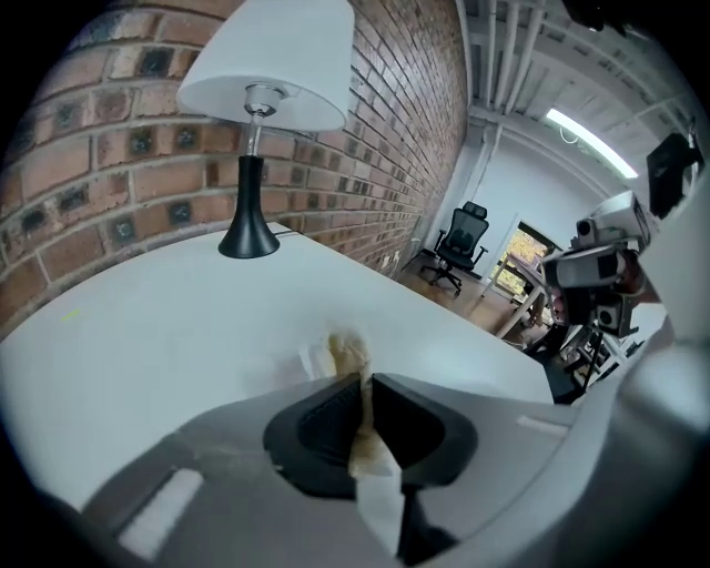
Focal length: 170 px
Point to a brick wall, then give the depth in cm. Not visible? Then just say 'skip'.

(388,134), 51.7 cm

